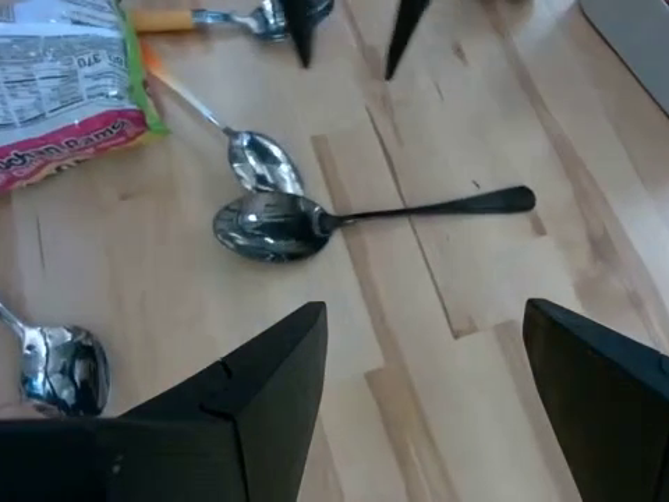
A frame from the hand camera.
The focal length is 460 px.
Q1. From the camera's view, does the handle at x=20, y=329 add to the count of things on the gripper's left side?
A1. Yes.

Q2. From the camera's view, to catch the handle at x=20, y=329 before it topples sideways into the dark-handled metal spoon at x=273, y=225, put the support on its right or left side?
A2. Right.

